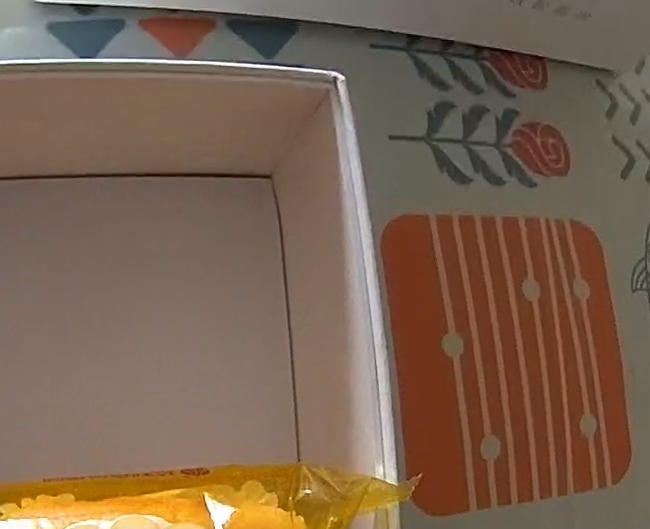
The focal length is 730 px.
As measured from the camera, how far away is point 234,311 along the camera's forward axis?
0.695ft

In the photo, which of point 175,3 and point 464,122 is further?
point 464,122

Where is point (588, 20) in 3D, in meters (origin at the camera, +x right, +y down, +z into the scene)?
(0.107, -0.097, 0.271)

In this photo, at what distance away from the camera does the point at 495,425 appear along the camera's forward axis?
244 millimetres

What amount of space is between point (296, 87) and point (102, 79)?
0.149 ft

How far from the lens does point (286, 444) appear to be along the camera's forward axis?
0.207 metres

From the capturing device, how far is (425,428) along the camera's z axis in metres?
0.234

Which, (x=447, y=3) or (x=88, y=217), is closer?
(x=88, y=217)

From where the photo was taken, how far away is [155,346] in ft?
0.662

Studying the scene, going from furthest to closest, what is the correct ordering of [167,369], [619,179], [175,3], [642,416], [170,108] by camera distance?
[619,179]
[642,416]
[175,3]
[167,369]
[170,108]

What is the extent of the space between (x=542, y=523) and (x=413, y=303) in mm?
88

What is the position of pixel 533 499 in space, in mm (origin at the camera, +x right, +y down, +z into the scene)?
(74, 76, 242)

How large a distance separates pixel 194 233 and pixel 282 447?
66 mm

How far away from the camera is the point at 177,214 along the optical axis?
0.214m

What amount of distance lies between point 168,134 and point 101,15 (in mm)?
76

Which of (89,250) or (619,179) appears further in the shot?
(619,179)

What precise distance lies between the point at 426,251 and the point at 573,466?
0.092m

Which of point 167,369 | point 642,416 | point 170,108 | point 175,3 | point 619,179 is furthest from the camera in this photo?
point 619,179

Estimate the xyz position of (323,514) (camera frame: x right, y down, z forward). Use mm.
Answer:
(1, 39, 113)

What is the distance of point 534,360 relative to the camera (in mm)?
256

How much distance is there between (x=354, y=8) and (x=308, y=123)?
83 millimetres

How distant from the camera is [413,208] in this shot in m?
0.256

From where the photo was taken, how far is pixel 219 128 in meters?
0.193
